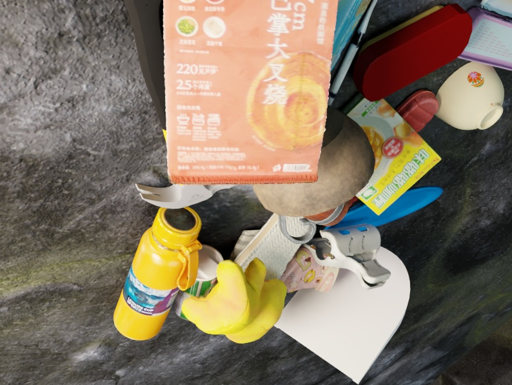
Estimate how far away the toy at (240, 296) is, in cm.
91.0
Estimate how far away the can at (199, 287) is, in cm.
92.7
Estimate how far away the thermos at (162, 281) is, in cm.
84.2
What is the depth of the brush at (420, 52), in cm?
78.4
